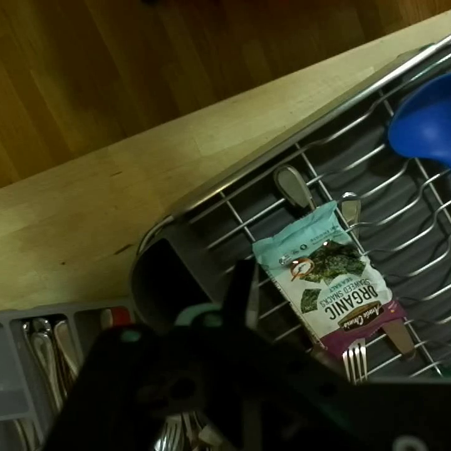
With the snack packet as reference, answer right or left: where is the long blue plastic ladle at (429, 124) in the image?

Right.

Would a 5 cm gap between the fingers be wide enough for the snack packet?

Nope.

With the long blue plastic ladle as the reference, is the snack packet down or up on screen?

Down.

